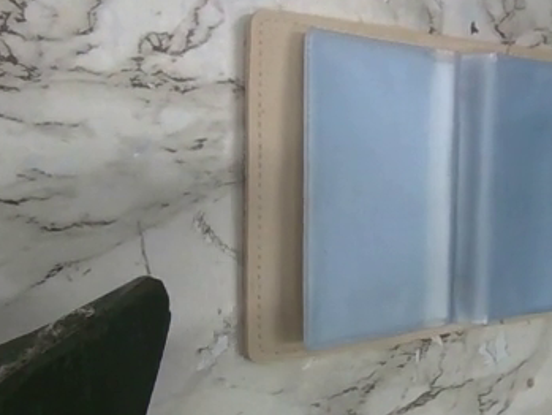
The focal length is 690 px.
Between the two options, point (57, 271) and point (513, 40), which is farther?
point (513, 40)

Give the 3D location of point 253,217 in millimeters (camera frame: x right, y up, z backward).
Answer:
(-6, -3, -208)

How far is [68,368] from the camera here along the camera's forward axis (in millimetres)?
110

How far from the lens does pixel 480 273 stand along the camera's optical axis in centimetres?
23.1

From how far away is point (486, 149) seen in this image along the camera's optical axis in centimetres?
23.3

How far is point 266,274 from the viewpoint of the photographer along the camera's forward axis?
0.692ft

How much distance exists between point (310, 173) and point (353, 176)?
1.7cm

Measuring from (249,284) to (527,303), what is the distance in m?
0.10

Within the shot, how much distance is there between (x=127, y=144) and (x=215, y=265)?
0.04m

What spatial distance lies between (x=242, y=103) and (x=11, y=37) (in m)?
0.06

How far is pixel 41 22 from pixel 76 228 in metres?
0.05

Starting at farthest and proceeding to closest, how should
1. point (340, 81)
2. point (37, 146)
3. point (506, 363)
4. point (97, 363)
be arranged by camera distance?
point (506, 363)
point (340, 81)
point (37, 146)
point (97, 363)

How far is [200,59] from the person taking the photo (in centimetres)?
19.9

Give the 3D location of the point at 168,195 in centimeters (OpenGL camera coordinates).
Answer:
(-2.8, 0.3, -19.7)

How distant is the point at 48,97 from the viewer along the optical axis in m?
0.18

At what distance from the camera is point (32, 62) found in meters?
0.18

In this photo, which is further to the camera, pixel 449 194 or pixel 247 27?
pixel 449 194

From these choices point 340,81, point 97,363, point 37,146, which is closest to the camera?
point 97,363

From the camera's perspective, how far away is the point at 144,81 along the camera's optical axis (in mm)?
193

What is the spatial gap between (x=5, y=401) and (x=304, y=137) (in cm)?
12.4

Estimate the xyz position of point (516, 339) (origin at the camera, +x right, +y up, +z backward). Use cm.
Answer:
(9.4, -5.2, -25.7)

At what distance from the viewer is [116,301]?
0.429 feet

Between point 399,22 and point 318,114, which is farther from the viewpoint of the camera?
point 399,22
